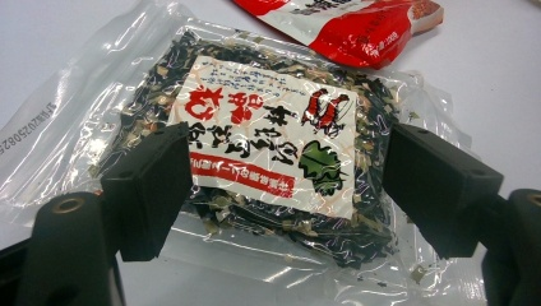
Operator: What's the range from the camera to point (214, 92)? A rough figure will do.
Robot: 184 mm
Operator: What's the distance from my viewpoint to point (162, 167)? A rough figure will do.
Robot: 83 mm
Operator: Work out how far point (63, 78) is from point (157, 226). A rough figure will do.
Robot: 160 mm
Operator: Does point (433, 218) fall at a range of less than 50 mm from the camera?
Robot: No
